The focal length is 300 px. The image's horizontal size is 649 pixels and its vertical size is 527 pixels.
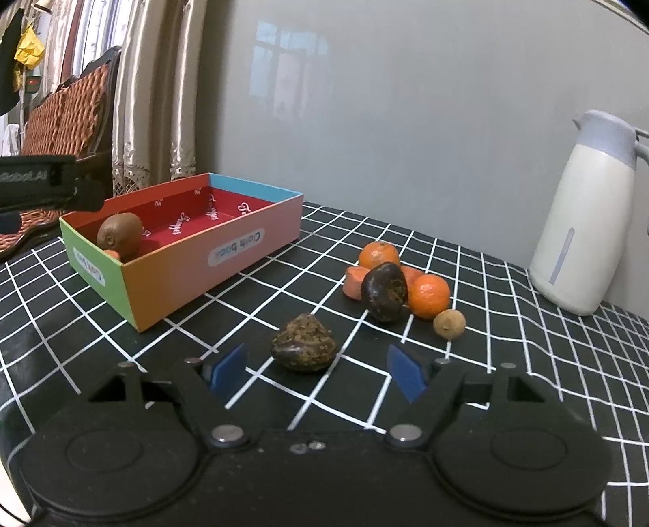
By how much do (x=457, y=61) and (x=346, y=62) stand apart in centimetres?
18.8

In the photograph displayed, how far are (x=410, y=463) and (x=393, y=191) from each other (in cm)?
48.3

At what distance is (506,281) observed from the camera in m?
0.340

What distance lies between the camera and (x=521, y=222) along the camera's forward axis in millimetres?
396

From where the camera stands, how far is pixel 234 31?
48.3 centimetres

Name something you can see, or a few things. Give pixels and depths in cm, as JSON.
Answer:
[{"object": "black-and-white checked tablecloth", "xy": [81, 324], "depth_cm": 18.5}, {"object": "brown fuzzy kiwi", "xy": [120, 237], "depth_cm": 24.6}, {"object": "shallow multicoloured cardboard box", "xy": [211, 260], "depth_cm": 23.9}, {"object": "glossy dark fruit", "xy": [385, 291], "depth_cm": 23.7}, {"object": "small tan round fruit", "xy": [448, 323], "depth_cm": 22.4}]

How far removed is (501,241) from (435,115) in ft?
0.745

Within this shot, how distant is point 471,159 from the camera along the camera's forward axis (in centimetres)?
40.3

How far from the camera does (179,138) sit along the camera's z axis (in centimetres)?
56.2

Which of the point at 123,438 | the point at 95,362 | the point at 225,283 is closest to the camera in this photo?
the point at 123,438

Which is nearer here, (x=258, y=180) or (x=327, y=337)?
(x=327, y=337)

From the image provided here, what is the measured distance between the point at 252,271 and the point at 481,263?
1.016 feet

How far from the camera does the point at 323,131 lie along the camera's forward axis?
1.635ft

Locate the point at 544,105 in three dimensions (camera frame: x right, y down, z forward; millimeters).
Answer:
(345, -257, 309)

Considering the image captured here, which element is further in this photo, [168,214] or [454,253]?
[454,253]

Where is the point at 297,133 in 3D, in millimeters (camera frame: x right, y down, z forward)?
(-37, -263, 522)

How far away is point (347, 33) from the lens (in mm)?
400

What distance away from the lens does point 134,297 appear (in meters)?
0.179
